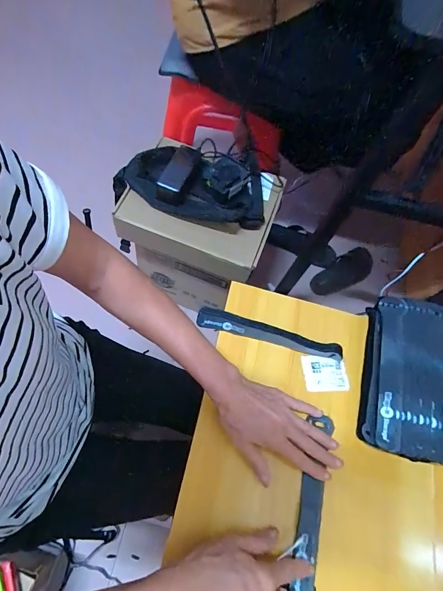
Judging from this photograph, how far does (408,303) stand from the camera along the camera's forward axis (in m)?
0.468

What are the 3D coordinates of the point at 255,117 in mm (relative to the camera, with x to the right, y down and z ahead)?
(76, -428, 832)

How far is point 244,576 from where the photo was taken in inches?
11.48

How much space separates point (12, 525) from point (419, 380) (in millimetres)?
524

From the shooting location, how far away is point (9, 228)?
0.778 feet

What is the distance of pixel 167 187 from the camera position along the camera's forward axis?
709mm

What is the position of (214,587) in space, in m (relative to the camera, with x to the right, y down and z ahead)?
(-0.007, 0.267, 0.283)

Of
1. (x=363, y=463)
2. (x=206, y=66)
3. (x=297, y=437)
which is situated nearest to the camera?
(x=297, y=437)

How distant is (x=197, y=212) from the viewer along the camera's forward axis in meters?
0.725

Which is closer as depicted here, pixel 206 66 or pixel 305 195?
pixel 206 66

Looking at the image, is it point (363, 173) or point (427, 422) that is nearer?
point (427, 422)

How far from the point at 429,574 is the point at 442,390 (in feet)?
0.690

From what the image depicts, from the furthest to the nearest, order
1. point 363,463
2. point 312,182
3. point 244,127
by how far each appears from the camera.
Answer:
point 312,182 > point 244,127 > point 363,463

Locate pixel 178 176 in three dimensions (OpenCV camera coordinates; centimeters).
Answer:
(-9.9, -25.4, 71.5)

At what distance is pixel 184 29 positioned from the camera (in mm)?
677

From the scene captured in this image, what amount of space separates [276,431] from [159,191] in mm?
548

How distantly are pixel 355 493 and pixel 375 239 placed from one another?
927mm

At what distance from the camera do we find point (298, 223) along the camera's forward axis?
1.200 metres

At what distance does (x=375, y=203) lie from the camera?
1.051 m

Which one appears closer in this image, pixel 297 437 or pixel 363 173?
pixel 297 437

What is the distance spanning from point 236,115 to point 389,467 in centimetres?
80.1

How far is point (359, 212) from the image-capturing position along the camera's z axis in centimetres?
110.2

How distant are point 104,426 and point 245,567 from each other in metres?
0.313
